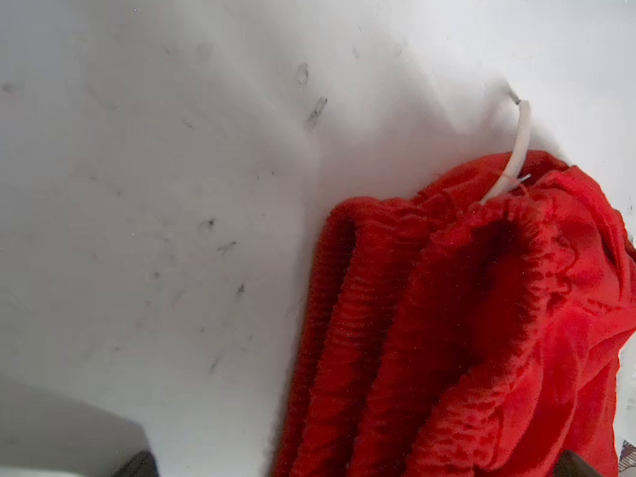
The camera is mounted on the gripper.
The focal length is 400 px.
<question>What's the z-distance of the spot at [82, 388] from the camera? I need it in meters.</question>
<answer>0.088 meters</answer>
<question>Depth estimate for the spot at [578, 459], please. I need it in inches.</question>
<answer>3.3 inches</answer>
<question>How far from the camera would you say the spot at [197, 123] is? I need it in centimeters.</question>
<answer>9.6 centimeters</answer>
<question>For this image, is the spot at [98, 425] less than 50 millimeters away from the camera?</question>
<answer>no</answer>
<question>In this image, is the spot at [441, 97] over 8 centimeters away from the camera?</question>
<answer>yes</answer>
